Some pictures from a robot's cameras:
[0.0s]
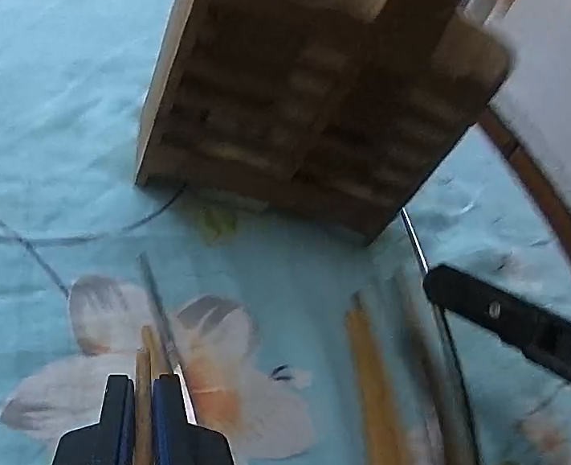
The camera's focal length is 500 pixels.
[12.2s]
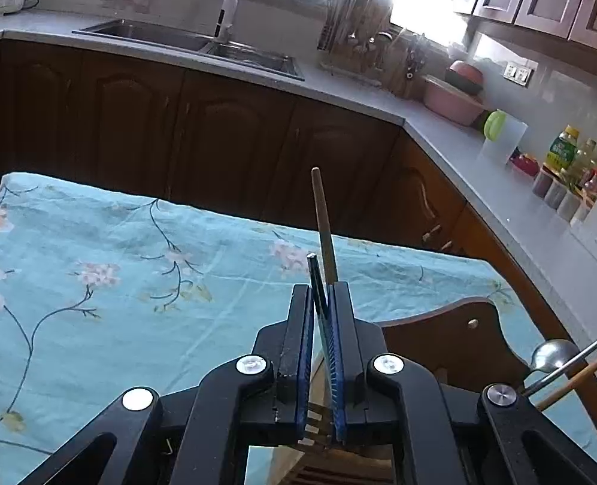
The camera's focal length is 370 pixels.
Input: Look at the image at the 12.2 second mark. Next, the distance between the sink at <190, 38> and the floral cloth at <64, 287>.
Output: Roughly 1.277 m
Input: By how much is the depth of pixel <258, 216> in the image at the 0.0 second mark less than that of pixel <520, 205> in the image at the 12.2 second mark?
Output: 0.536 m
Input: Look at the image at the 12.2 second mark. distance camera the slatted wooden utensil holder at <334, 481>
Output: Roughly 0.182 m
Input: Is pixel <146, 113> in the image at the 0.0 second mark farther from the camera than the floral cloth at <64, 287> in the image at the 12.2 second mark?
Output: No
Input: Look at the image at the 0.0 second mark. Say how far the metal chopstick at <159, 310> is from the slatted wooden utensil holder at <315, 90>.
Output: Roughly 0.111 m
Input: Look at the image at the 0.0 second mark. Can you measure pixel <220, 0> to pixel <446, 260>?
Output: Roughly 0.221 m
